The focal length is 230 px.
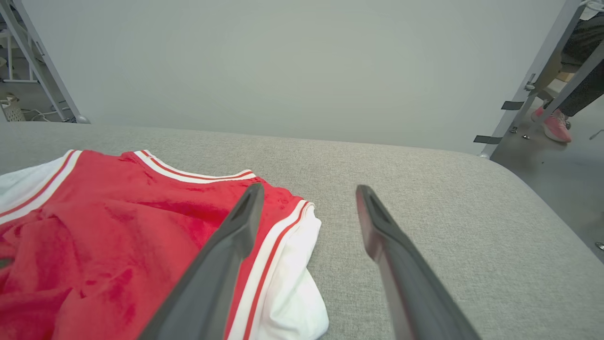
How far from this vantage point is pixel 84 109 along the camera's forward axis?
0.677 meters

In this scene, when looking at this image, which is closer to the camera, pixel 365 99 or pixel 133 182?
pixel 133 182

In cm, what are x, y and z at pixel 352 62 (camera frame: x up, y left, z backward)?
(23.6, -11.4, -50.6)

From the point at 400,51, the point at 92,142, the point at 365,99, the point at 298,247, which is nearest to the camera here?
the point at 298,247

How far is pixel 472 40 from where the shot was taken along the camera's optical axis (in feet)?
1.473

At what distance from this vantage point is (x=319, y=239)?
0.222 metres

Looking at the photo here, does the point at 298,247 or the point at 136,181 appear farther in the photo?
the point at 136,181

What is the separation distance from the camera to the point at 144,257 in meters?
0.181

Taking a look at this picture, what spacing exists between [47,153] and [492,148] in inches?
36.05

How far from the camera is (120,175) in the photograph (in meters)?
0.262

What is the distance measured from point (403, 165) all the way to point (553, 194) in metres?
1.170

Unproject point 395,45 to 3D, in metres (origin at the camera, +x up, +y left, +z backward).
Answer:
(0.258, -0.196, -0.474)

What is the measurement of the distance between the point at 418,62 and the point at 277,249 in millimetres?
502

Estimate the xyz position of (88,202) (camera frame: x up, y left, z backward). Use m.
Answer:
(-0.032, 0.203, -0.214)

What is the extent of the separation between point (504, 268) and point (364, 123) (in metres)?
0.438

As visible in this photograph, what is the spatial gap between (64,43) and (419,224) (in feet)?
2.892

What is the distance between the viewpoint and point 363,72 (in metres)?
0.517

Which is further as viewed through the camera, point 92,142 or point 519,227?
point 92,142

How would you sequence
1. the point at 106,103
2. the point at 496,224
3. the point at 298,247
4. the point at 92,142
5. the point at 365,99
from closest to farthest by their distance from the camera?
the point at 298,247 < the point at 496,224 < the point at 92,142 < the point at 365,99 < the point at 106,103

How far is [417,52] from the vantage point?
476 mm

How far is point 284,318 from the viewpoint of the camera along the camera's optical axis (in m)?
0.155

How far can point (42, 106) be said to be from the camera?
1314 millimetres

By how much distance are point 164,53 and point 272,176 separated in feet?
1.567
